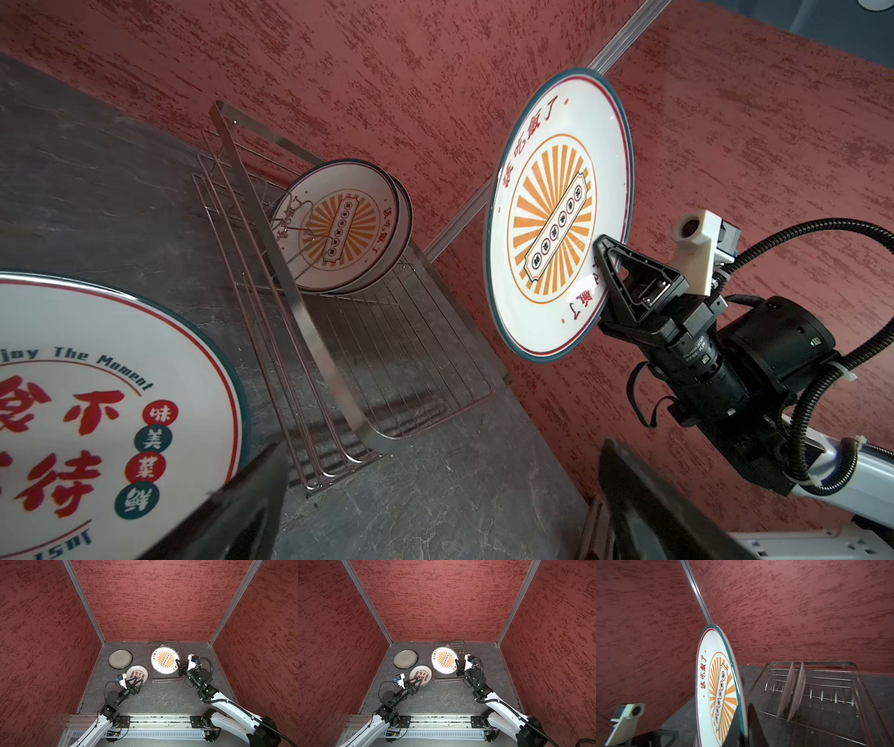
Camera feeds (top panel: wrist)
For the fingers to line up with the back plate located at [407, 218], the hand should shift 41 millimeters left.
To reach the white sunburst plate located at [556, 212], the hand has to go right.
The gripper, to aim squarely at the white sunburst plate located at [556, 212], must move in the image up.
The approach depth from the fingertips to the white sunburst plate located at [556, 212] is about 176 millimeters.
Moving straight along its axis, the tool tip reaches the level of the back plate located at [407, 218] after 335 millimeters.
